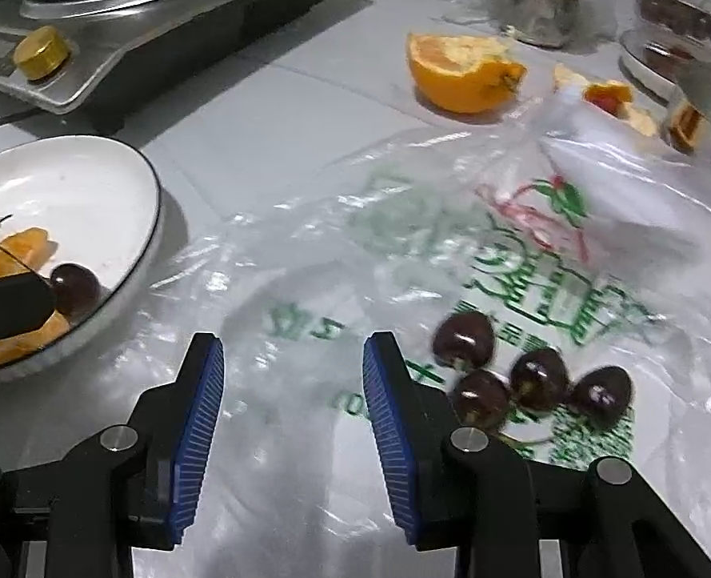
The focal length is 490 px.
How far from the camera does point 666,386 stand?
0.686ft

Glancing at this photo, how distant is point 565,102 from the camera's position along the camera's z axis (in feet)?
0.611

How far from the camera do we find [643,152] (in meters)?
0.183

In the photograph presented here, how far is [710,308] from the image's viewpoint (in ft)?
0.620

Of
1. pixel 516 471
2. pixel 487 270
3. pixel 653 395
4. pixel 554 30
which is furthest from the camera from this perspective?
pixel 554 30

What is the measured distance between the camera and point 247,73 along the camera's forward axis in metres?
0.400

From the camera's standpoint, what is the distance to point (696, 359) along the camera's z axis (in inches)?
7.62

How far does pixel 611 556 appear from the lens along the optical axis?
0.057 metres

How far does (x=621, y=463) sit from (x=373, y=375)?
5.8 centimetres

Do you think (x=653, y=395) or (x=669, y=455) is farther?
(x=653, y=395)

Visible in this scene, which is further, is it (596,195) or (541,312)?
(541,312)

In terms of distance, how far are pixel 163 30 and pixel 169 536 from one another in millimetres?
324

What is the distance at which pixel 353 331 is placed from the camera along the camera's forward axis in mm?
230

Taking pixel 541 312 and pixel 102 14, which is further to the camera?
pixel 102 14

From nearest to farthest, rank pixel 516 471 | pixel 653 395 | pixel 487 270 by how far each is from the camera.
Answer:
pixel 516 471, pixel 653 395, pixel 487 270

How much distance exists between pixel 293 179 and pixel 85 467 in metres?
0.253

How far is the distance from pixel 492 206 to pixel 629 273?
7.9cm

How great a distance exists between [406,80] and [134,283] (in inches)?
11.66

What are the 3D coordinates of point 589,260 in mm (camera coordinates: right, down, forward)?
(112, -10, 216)

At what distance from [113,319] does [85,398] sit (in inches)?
1.54

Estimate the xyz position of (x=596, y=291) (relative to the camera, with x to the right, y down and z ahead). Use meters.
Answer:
(0.129, 0.005, 0.243)

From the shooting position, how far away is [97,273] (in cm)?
23.5

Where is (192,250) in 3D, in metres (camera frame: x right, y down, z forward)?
(-0.080, -0.018, 0.234)
